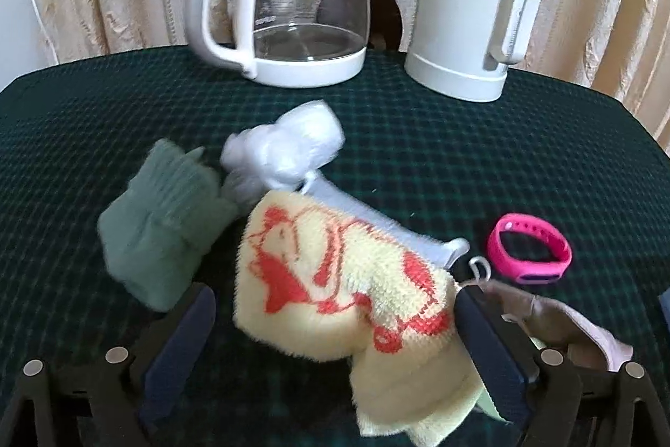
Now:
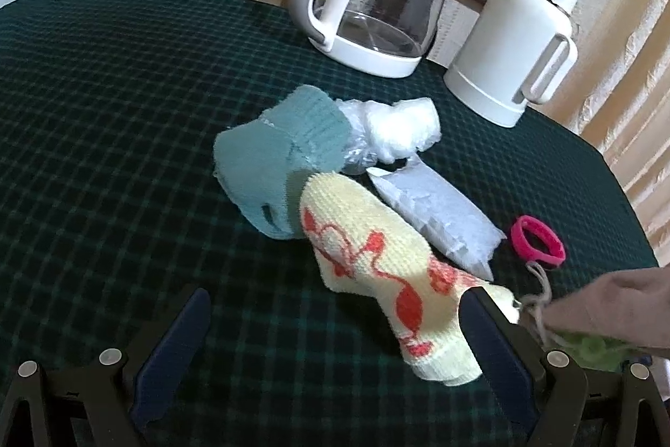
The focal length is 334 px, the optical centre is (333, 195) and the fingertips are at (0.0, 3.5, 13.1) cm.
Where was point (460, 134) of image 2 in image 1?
[418, 127]
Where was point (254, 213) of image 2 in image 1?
[134, 291]
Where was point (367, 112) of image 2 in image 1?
[248, 140]
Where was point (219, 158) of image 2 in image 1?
[103, 239]
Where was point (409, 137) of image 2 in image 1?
[297, 160]
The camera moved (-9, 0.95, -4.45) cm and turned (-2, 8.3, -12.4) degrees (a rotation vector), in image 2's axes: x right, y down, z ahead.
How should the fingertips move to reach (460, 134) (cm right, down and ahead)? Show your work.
Same point in image 1: (418, 127)
Lens distortion: too large to triangulate
Depth by eye: about 33.8 cm
Right of the camera: about 13.8 cm
Down from the camera: about -6.6 cm
From the fingertips = (right, down, depth) - fingertips = (13.8, -6.6, 33.8) - (0.0, 3.5, 13.1) = (13.8, -10.1, 20.7) cm
Between the fingers? no
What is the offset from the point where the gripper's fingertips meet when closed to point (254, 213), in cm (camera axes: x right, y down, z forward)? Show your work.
Same point in image 1: (134, 291)
Lens distortion: too large to triangulate
Depth by eye: about 17.7 cm
Right of the camera = (x - centre x) * depth / focal length = (254 - 333) * 17.7 / 334 = -4.2 cm
Down from the camera = (y - centre y) * depth / focal length = (213 - 195) * 17.7 / 334 = 1.0 cm
From the fingertips = (right, down, depth) - fingertips = (-4.2, 1.0, 17.7) - (0.0, 3.5, 13.1) = (-4.2, -2.5, 4.6) cm
Between the fingers? no
